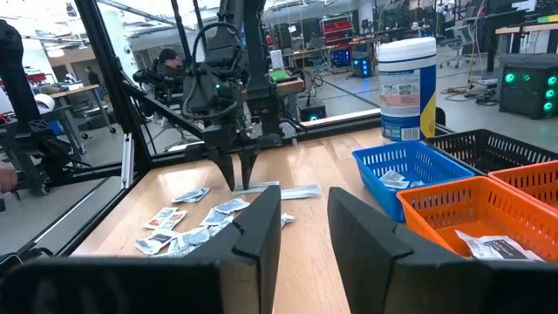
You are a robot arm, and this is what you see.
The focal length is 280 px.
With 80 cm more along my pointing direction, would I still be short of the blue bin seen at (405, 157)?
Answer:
No
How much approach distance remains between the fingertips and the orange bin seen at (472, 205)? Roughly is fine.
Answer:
Approx. 22 cm
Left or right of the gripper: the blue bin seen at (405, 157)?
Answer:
Right
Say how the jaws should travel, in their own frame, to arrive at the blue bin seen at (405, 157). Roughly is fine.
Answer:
Right: 21 cm, then down: 12 cm, then forward: 37 cm
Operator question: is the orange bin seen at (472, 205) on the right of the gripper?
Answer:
Yes
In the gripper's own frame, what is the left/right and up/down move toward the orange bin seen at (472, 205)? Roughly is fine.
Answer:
Right: 24 cm, then down: 13 cm
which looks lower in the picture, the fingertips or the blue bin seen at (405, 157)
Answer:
The fingertips
